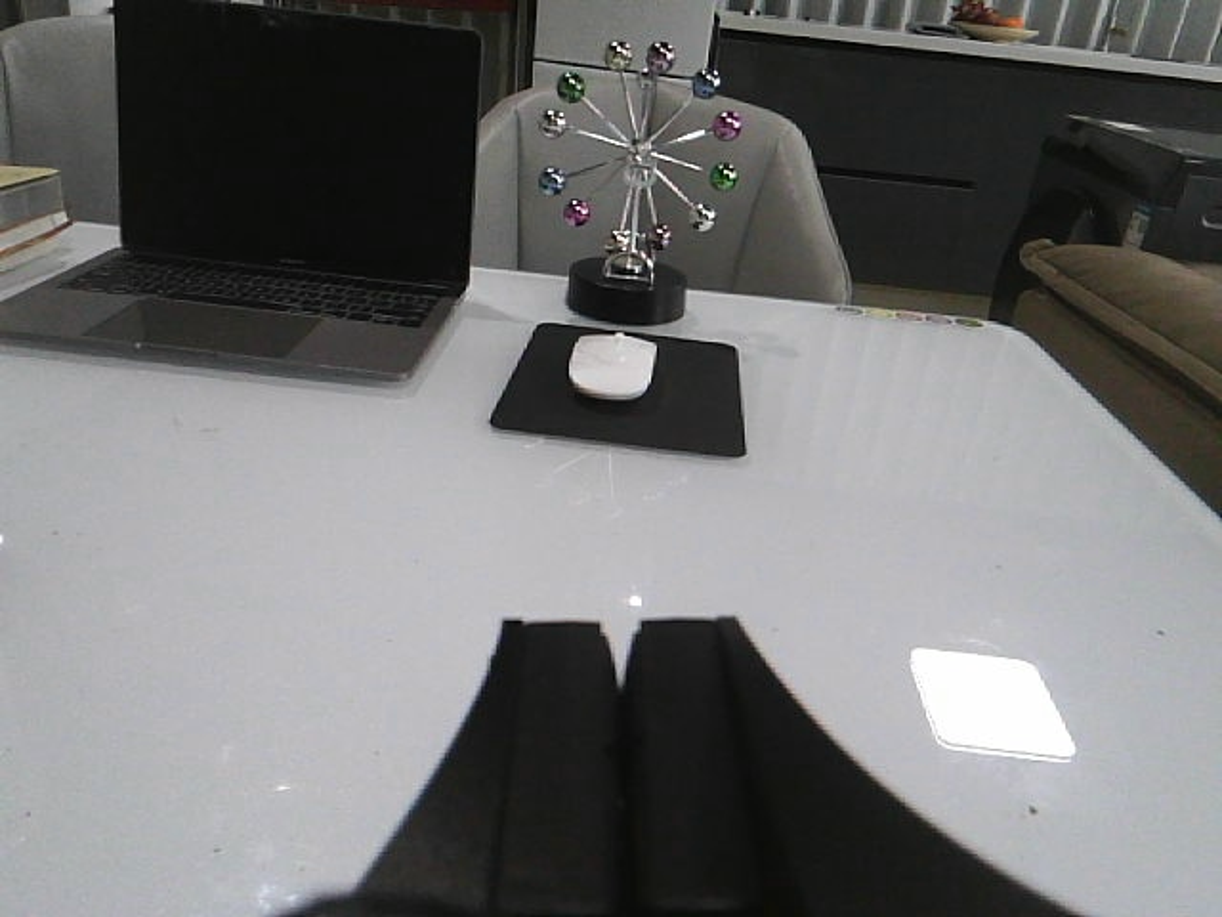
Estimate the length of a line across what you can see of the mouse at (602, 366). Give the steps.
Real span ~ 5.8 cm
Edge pixels: (569, 366), (653, 366)
Span in pixels = 653 - 569 = 84 px
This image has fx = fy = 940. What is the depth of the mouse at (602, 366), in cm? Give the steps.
Distance from the camera = focal length * real span / span in pixels = 940 * 5.8 / 84 = 64.9 cm
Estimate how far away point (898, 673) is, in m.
0.409
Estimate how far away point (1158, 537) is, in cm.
54.0
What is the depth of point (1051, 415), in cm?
69.6
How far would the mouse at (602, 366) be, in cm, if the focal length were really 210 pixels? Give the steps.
Distance from the camera = focal length * real span / span in pixels = 210 * 5.8 / 84 = 14.5 cm
